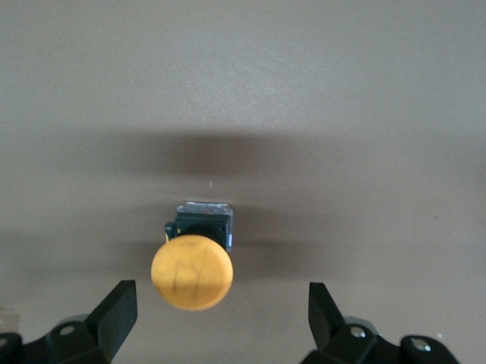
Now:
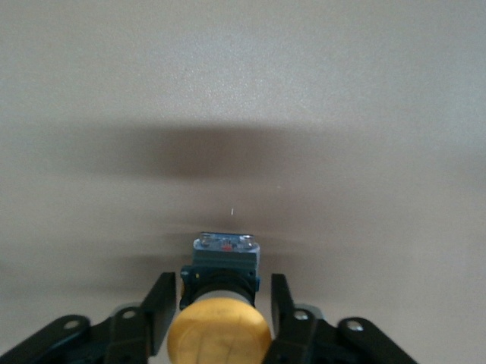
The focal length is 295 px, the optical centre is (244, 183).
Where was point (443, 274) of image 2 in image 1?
[397, 237]
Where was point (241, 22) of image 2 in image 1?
[215, 24]
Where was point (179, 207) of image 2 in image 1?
[167, 181]
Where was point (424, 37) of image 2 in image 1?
[369, 33]
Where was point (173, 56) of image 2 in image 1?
[159, 53]
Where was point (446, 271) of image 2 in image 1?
[399, 234]
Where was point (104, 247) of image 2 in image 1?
[105, 216]
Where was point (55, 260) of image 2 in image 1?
[63, 228]
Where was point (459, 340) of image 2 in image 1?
[413, 294]
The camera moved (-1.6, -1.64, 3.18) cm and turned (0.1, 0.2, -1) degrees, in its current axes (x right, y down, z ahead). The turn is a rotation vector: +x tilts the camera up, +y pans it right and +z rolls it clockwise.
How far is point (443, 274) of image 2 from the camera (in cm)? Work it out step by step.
Match in image 1: (397, 237)
Lens distortion: small
Corrected for the turn = (397, 237) rotated by (-0.1, -0.2, 1) degrees = (395, 240)
Disparity in x = 395 - 443 = -48 px
Pixels from centre = 395 - 244 = 151 px
Depth = (focal length * move right - pixels from centre * move ahead) / disparity = (295 * (-1.6) - 151 * 3.18) / (-48) = (-472 - 480.18) / (-48) = -952.18 / (-48) = 19.8 cm
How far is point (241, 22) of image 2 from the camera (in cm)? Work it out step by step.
Match in image 1: (215, 24)
Lens distortion: small
Corrected for the turn = (215, 24) rotated by (-0.1, -0.2, 1) degrees = (217, 24)
Disparity in x = 217 - 241 = -24 px
Pixels from centre = 217 - 244 = -27 px
Depth = (focal length * move right - pixels from centre * move ahead) / disparity = (295 * (-1.6) - (-27) * 3.18) / (-24) = (-472 - (-85.86)) / (-24) = -386.14 / (-24) = 16.1 cm
